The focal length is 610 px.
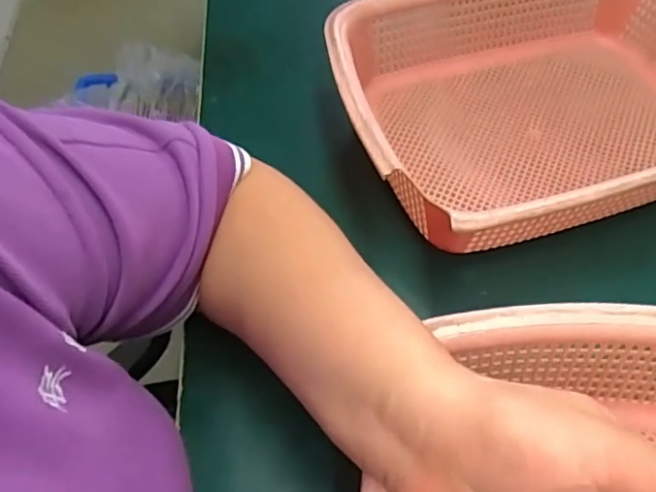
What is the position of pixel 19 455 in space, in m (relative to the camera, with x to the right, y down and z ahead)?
(-0.107, 0.072, 0.231)

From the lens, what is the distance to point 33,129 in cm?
25.4

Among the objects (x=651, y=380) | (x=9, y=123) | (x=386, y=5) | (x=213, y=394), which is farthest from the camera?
(x=386, y=5)

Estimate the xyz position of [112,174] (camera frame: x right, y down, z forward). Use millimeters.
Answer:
(-94, -32, 276)

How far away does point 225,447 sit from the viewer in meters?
0.35

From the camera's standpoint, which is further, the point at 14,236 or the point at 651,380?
the point at 651,380

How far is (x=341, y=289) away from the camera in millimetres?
271

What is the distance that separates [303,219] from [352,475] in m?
0.14

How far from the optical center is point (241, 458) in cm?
34.1

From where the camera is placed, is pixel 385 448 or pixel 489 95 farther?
pixel 489 95

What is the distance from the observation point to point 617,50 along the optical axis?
0.48 meters

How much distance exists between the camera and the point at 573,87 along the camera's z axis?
19.54 inches

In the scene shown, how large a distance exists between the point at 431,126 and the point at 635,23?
18.6 cm

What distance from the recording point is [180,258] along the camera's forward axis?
11.96 inches

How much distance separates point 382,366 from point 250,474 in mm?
143

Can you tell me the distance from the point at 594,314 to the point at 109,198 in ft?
0.75

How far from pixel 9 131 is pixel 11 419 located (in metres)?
0.11

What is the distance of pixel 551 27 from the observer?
0.48 meters

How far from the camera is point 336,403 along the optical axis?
24.2 cm

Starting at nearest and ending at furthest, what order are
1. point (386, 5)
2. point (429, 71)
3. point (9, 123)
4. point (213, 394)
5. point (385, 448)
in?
point (385, 448) < point (9, 123) < point (213, 394) < point (386, 5) < point (429, 71)

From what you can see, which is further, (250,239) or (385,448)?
(250,239)

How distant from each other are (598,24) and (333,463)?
15.58 inches

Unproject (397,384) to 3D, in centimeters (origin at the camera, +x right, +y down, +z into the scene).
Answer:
(2.5, 4.9, 22.2)
